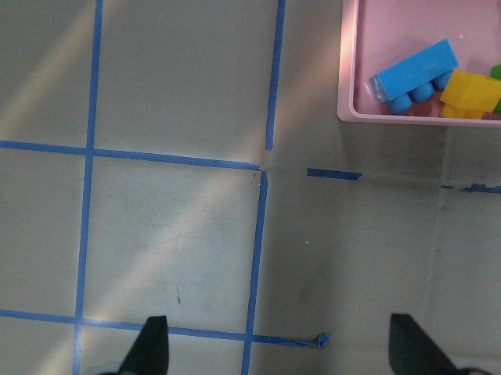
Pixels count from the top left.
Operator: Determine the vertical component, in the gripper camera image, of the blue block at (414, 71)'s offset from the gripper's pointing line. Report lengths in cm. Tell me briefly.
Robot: About 17.2 cm up.
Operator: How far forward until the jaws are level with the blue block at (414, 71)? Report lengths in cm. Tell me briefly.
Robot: Roughly 30.8 cm ahead of the tips.
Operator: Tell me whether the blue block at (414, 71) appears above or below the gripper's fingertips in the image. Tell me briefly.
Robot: The blue block at (414, 71) appears above the gripper's fingertips in the image.
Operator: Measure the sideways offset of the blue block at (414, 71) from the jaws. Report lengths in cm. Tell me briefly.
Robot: Roughly 18.9 cm to the right for the blue block at (414, 71).
